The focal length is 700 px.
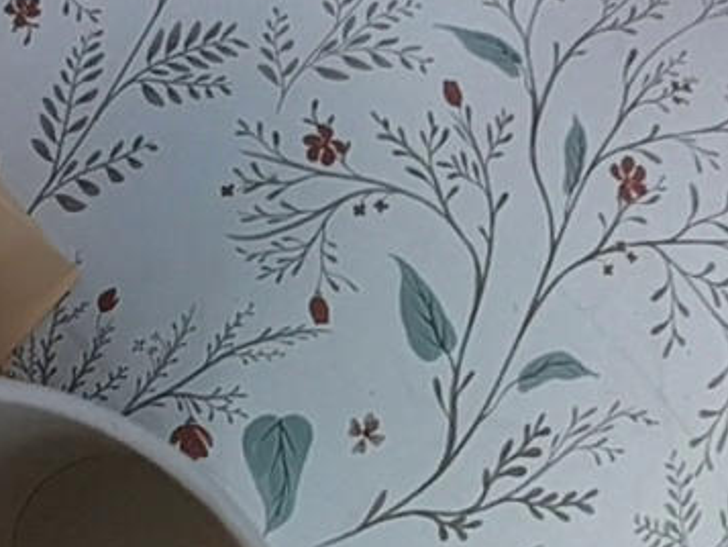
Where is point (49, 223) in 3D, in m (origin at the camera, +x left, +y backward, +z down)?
(0.093, -0.192, -0.015)

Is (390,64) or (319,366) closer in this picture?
(319,366)

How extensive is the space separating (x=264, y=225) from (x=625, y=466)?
13.6 centimetres

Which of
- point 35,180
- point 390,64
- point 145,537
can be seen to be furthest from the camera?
point 390,64

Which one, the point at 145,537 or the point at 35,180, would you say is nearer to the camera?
the point at 145,537

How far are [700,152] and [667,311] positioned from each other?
0.064 m

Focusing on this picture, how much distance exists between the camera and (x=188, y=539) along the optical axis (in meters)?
0.168

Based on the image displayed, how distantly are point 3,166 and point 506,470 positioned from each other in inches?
7.06

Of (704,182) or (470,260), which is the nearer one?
(470,260)

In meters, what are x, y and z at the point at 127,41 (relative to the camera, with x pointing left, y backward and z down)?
(0.075, -0.208, -0.075)

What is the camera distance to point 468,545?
0.635 feet

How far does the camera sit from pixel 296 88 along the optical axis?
214mm

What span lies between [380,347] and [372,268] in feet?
0.078

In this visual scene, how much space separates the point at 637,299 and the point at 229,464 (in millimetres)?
140

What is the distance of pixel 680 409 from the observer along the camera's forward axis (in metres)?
0.215

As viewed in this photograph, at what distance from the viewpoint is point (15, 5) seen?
8.02 inches

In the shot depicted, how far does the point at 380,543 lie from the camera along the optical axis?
0.189m

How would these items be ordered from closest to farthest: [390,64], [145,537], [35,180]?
[145,537] → [35,180] → [390,64]

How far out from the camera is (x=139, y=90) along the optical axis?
0.205m

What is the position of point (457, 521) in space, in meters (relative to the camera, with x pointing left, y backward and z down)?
(-0.028, -0.195, 0.072)

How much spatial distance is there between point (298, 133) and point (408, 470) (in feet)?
0.348

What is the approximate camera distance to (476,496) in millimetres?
197

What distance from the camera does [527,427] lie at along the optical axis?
0.670ft
